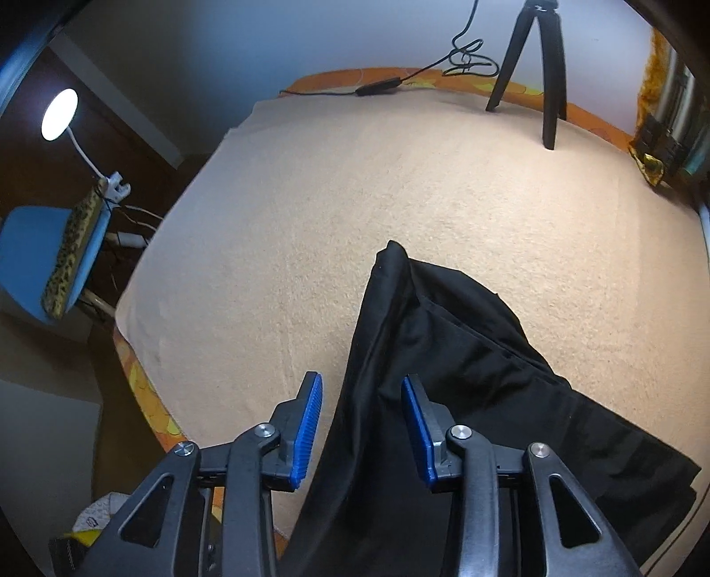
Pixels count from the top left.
what's the gap in depth from the spot at pixel 541,495 to the spot at pixel 388,100
Give it in cm. Leave out the unit.

23.5

what is distance of the spot at pixel 288,386 to the camera
Give it in cm. Leave out the unit.

19.9

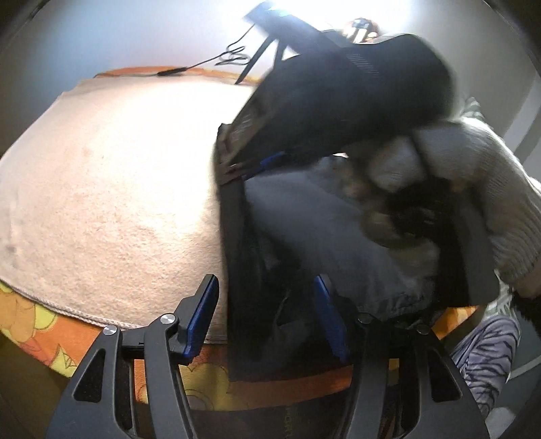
what's the gap in depth from the spot at pixel 283,394 to the spot at pixel 173,129
Give it in cm. Leave out the unit.

12.0

what is distance of the spot at pixel 178,195 to the camera
Give it in cm. Leave out the unit.

17.3

